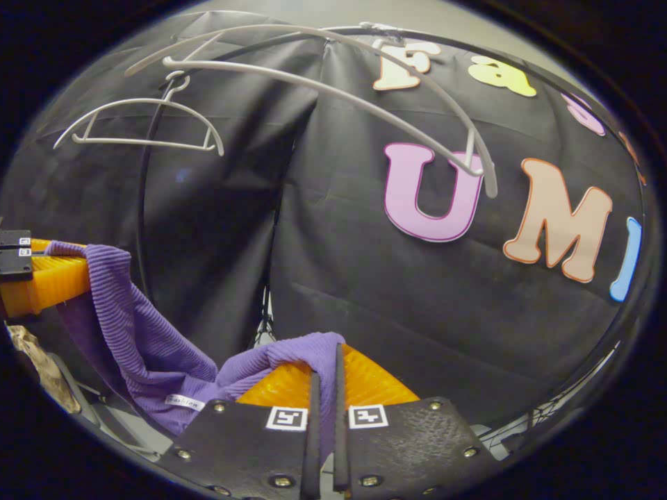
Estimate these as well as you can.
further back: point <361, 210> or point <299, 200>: Point <299, 200>.
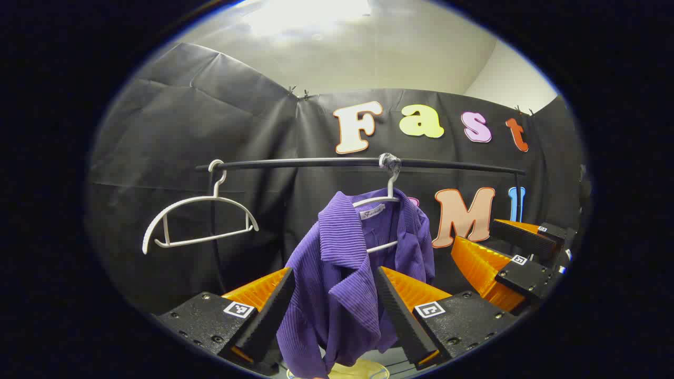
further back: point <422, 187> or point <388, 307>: Point <422, 187>.
